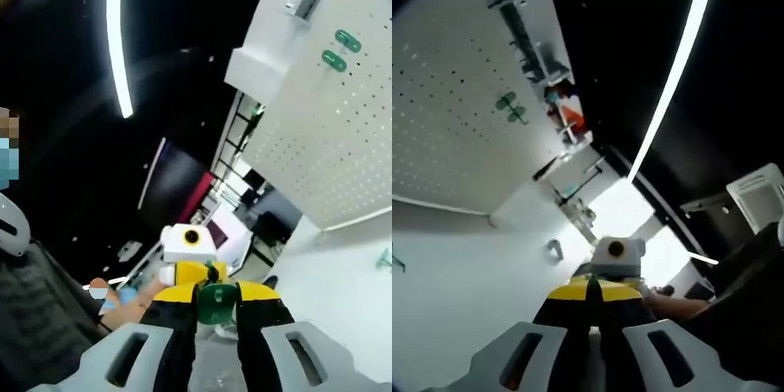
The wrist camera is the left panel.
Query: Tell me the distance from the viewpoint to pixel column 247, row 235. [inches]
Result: 33.2 inches
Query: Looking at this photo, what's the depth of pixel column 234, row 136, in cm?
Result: 451.6 centimetres
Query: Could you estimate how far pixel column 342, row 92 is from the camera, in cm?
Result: 16.9 centimetres
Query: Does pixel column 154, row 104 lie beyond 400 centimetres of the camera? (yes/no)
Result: no
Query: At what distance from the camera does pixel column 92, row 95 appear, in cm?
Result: 138.3 centimetres
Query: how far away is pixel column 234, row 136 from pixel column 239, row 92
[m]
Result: 1.409 metres
